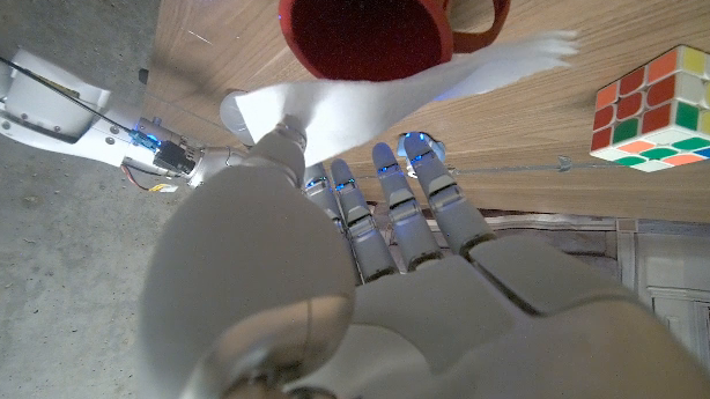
[INFO] deeper object, the spot at pixel 533,182 vs the spot at pixel 205,9: the spot at pixel 533,182
[INFO] depth reading for the spot at pixel 568,154: 13.9 inches
[INFO] farthest of the spot at pixel 229,69 and the spot at pixel 538,213: the spot at pixel 538,213
[INFO] camera-to-spot at pixel 608,71 distance: 8.6 inches
[INFO] the spot at pixel 603,270 camera range: 20.4 inches
[INFO] real distance the spot at pixel 533,182 to the spot at pixel 229,69: 20.1 inches
[INFO] Distance (the spot at pixel 603,270, the spot at pixel 568,154): 12.6 inches
